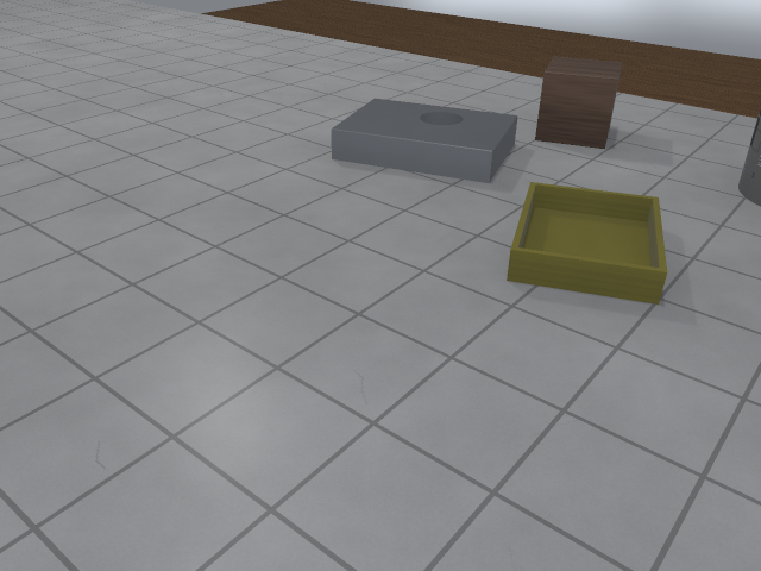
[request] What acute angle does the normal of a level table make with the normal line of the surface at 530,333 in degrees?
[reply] Around 0 deg.
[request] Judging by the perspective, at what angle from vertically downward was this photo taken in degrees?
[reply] Around 58 deg.
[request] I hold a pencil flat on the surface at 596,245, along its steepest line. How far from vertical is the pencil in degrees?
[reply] Around 90 deg.
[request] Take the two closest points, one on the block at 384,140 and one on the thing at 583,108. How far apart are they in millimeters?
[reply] Around 18 mm.
